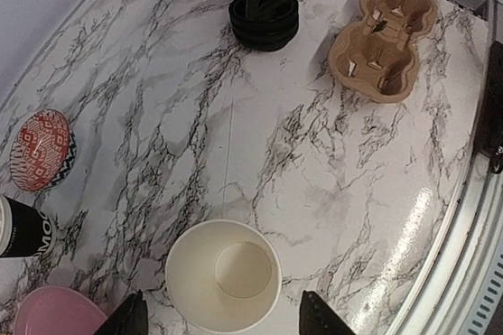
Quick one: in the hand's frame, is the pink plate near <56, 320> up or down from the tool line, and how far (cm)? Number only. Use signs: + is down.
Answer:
25.4
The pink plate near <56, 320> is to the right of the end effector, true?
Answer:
No.
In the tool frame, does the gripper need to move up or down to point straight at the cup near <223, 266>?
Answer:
down
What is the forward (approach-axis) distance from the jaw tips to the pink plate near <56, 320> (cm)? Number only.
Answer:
13.8
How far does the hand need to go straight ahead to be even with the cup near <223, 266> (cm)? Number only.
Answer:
16.9
